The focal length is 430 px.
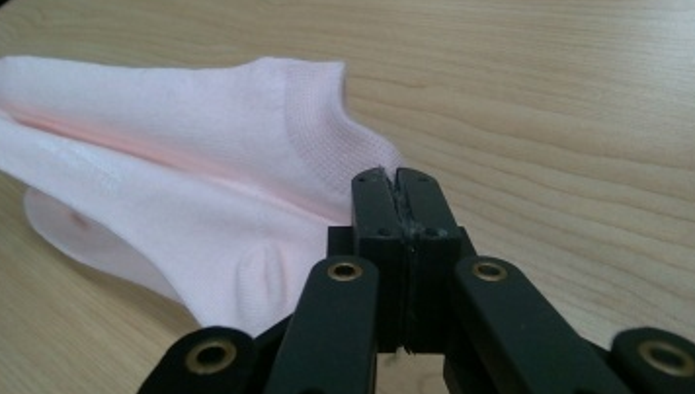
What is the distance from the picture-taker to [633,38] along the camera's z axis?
19.9cm

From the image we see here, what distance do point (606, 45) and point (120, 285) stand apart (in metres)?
0.259

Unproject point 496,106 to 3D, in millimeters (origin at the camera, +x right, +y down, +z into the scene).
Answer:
(71, -43, 198)

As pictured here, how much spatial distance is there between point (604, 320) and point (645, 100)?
102mm

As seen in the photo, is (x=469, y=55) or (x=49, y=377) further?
(x=469, y=55)

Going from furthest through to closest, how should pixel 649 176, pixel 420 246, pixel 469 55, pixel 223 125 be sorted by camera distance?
pixel 469 55
pixel 649 176
pixel 223 125
pixel 420 246

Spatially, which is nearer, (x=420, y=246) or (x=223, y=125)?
(x=420, y=246)

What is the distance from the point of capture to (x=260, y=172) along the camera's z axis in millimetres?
122

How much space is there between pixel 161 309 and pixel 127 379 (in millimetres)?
29

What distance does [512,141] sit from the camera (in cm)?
18.5

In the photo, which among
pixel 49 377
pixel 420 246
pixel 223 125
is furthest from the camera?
pixel 49 377

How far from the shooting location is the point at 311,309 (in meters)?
0.063

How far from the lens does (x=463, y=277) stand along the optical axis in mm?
71

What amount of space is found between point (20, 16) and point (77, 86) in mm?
378

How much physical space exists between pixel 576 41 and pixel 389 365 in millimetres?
179

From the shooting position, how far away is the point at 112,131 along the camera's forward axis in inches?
5.35

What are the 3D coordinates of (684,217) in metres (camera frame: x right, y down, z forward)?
(0.121, 0.007, 0.149)

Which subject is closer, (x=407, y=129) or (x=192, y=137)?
(x=192, y=137)

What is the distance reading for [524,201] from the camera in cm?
16.8

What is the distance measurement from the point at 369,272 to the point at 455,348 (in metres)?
0.021

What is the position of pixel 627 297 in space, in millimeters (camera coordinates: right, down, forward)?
(94, 34, 140)

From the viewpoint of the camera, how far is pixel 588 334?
13.8 cm

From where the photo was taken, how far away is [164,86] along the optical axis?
0.130 meters
